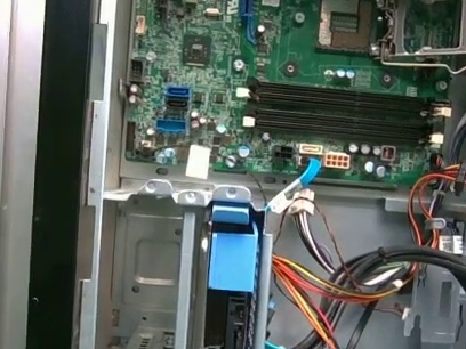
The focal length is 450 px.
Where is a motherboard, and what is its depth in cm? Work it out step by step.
Pixel: (289, 46)
Opposite edges: (132, 36), (454, 59)
Size in the image = √((454 - 132)² + (59 - 36)²) = 323 px
Actual size ≈ 23.8 cm
Depth = focal length · actual size / size in the image = 450 · 23.8 / 323 = 33.2 cm
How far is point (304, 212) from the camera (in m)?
0.342
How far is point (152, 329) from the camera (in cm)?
36.0
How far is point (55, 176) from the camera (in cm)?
18.3
